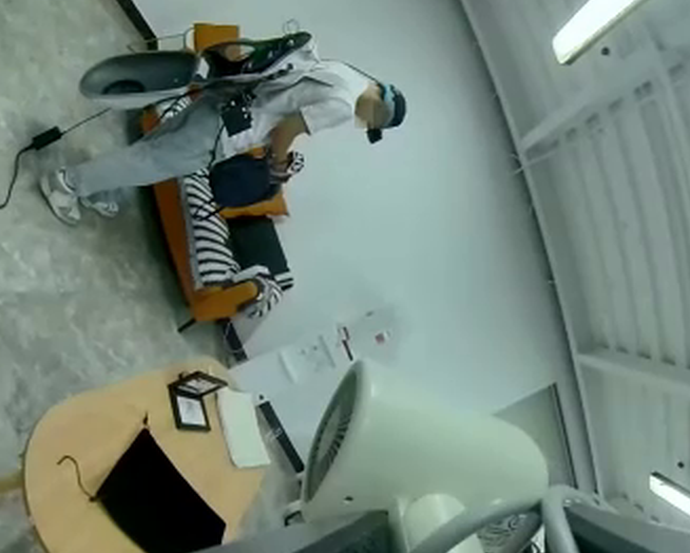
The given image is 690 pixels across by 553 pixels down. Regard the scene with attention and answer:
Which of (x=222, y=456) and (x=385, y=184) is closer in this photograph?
(x=222, y=456)

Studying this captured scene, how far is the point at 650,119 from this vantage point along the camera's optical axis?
1.231 meters

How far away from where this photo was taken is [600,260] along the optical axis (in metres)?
1.916

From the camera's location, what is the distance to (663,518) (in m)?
1.288

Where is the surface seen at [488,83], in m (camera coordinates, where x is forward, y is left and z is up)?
(2.493, -1.079, 1.742)

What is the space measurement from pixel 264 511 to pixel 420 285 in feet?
6.193

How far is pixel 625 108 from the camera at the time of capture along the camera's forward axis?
1.395 meters

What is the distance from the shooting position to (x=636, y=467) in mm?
1677

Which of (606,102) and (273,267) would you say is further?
(273,267)

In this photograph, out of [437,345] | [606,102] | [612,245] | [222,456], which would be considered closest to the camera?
[222,456]

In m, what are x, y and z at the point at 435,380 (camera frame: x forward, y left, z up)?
(2.381, -0.695, -0.826)

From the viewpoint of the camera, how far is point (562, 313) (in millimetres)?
2372

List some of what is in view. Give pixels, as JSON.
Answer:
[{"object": "hair dryer", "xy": [425, 454]}]

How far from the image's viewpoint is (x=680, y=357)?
1.221 meters

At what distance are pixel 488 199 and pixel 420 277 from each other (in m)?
0.863

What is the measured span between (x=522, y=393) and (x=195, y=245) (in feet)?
8.756

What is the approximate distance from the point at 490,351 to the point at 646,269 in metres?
1.384

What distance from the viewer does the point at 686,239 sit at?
112.8 centimetres
